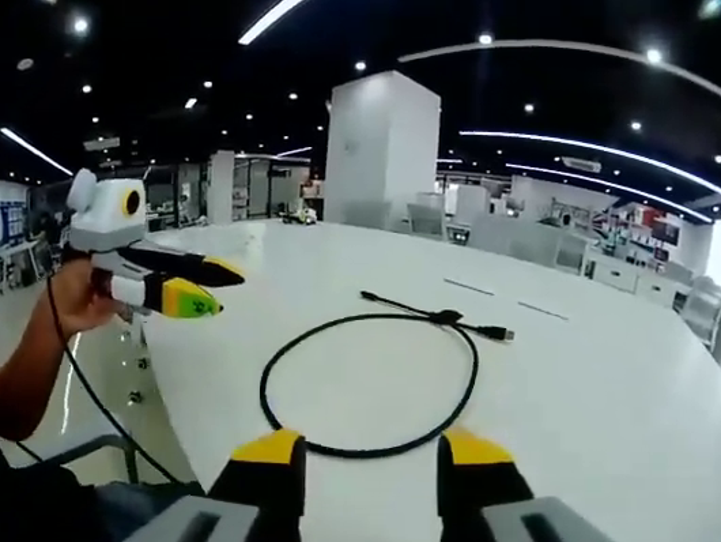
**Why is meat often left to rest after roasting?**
Resting lets the juices settle back through the meat, so less runs out when it is cut.

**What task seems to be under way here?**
Someone seems to be using hand-held grippers to handle a black cable on a table.

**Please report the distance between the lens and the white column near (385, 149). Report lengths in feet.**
Roughly 9.6 ft

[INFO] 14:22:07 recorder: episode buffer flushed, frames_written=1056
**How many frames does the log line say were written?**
The log line says 1056 frames were written.

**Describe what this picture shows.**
A wide-angle view of a large white table with a looped black cable on it, a hand at the left holding a white, black and yellow gripper, and a bright open office with a dark ceiling behind.

